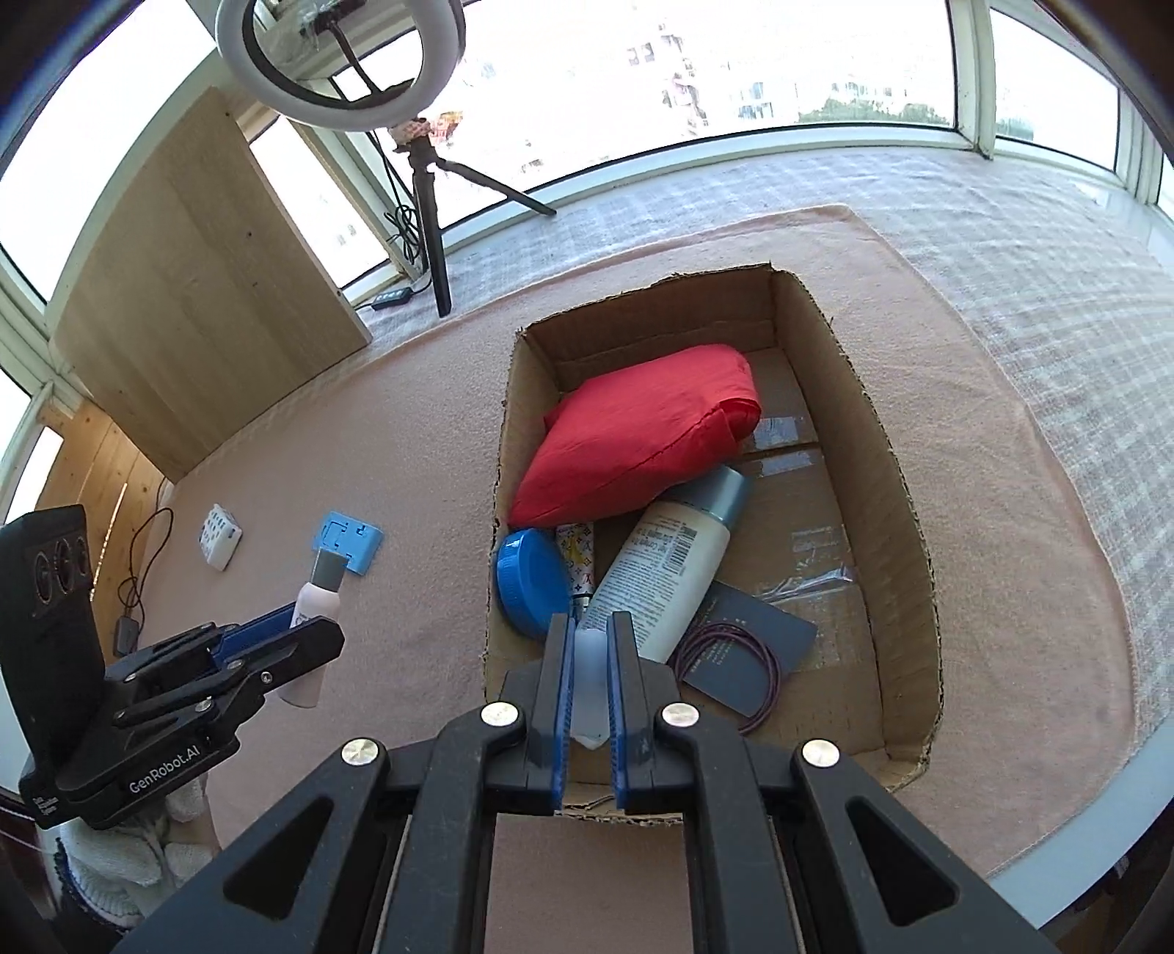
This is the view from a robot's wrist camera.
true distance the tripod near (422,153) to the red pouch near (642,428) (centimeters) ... 39.1
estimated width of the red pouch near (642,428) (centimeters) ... 10.5
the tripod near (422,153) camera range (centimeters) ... 32.0
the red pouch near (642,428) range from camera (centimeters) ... 18.6
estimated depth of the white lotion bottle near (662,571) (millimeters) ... 189
